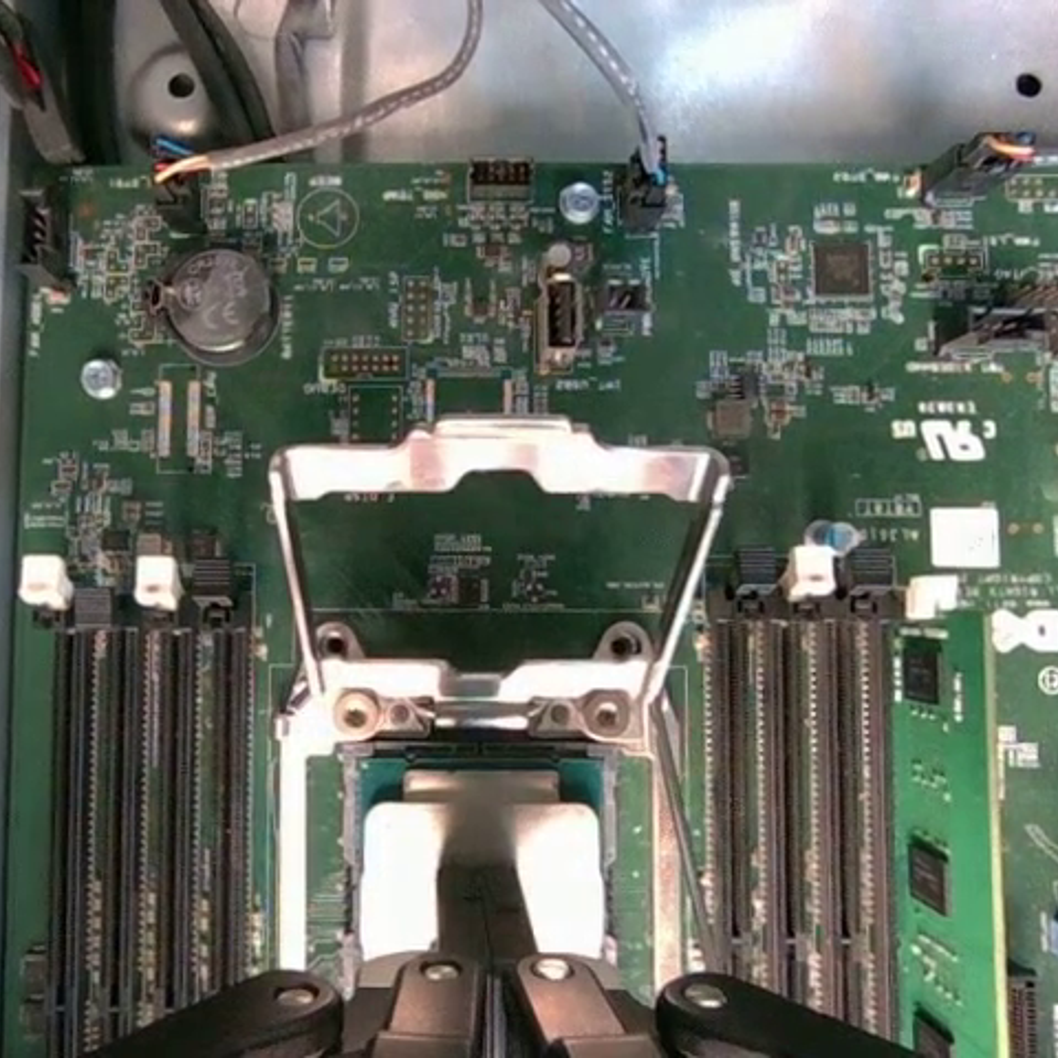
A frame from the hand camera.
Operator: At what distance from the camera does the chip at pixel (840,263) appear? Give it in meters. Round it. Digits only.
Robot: 0.17
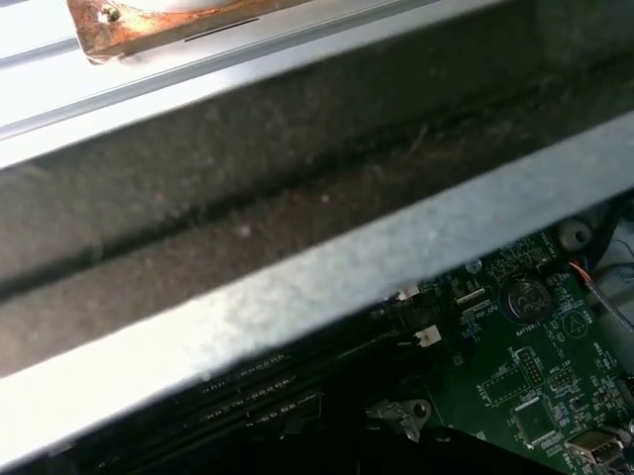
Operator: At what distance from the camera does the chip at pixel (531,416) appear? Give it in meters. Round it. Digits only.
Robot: 0.17
